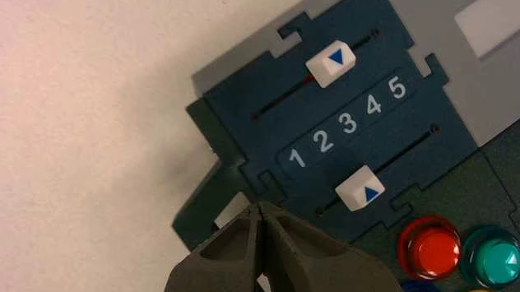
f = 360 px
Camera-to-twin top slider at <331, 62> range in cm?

approximately 15 centimeters

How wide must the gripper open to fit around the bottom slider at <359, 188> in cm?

approximately 2 centimeters

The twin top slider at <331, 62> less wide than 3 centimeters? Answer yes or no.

yes

